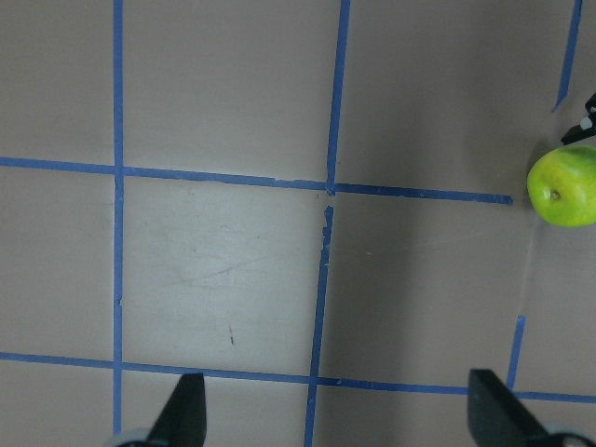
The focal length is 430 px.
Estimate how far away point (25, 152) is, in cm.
48.2
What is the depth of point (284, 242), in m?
0.498
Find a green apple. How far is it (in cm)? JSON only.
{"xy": [562, 179], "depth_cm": 42.1}
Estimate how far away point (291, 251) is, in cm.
50.0
